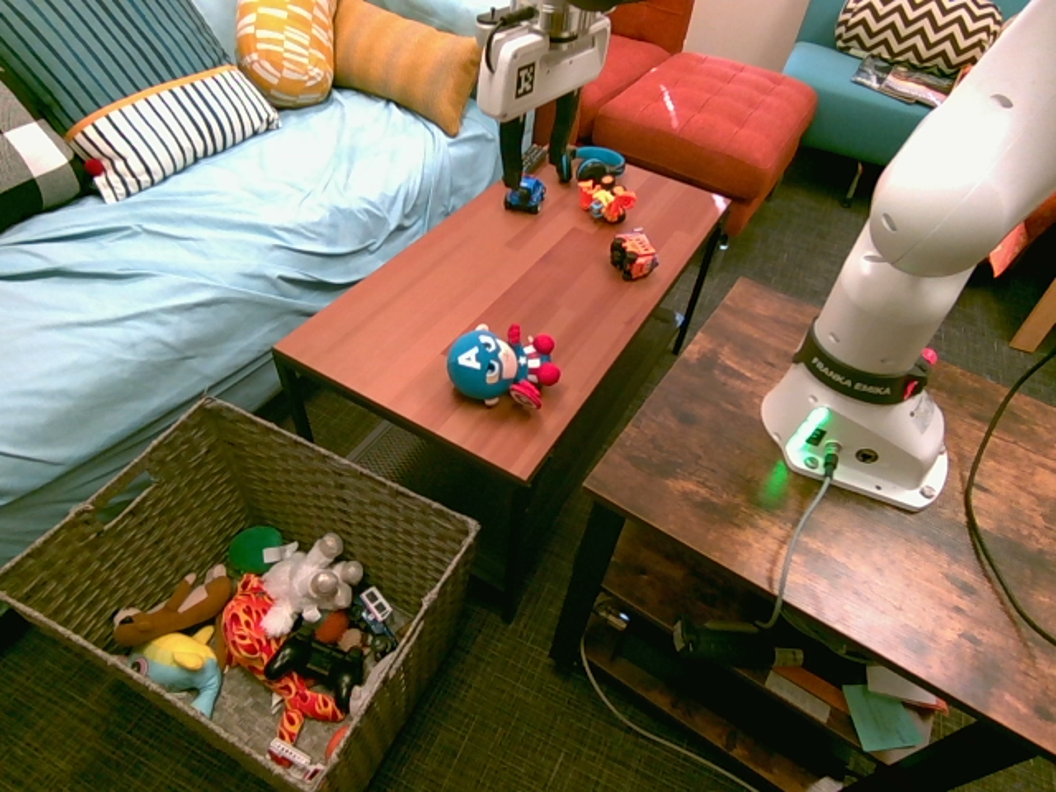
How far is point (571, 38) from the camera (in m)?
0.669
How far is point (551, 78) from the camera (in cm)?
69.7
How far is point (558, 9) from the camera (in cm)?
62.9
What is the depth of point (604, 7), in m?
0.534
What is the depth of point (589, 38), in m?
0.723
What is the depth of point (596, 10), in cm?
54.1
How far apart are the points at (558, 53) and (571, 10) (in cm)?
5.9
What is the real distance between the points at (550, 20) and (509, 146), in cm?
13.4
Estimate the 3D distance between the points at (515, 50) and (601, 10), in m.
0.114
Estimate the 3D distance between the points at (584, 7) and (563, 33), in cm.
12.7
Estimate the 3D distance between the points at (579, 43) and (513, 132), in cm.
12.3
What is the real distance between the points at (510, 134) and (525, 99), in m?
0.046
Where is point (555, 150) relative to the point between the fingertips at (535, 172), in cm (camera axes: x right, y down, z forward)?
2.5, -3.1, 1.3
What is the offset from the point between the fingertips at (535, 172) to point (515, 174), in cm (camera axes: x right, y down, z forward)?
-2.3, 1.8, -4.6
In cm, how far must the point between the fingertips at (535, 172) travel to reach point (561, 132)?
5.6
